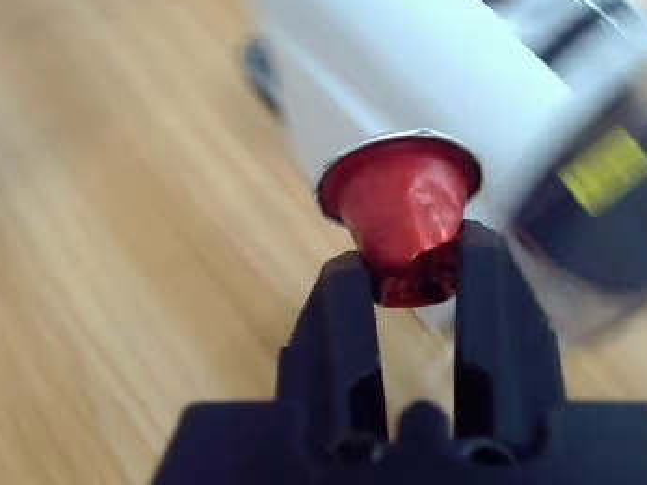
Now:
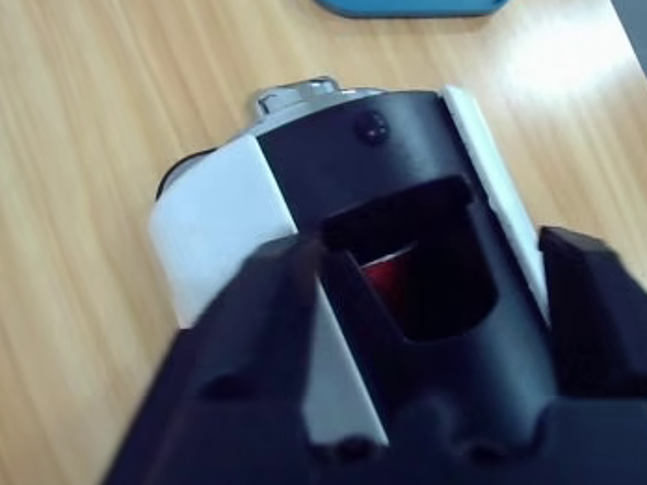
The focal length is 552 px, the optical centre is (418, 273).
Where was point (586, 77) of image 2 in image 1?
out of view
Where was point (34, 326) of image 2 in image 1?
[190, 167]
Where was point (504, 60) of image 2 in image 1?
out of view
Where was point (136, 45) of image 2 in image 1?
out of view
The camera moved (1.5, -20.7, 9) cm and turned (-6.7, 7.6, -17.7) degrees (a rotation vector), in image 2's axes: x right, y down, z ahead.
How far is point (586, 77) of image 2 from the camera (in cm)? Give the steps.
In image 1: out of view, so can't triangulate
Depth by eye ≈ 46.6 cm
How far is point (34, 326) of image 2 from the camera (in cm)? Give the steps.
In image 1: (190, 167)
Lens distortion: small
Without the rotation = (190, 167) rotated by (6.7, -7.6, 17.7) degrees = (148, 6)
Parallax in y = 6 - 326 = -320 px
Pixels from centre = 6 - 273 = -267 px
Depth = (focal length · move down - pixels from centre · move ahead) / parallax = (552 · (-20.7) - (-267) · 9) / (-320) = (-11426.4 - (-2403)) / (-320) = -9023.4 / (-320) = 28.2 cm
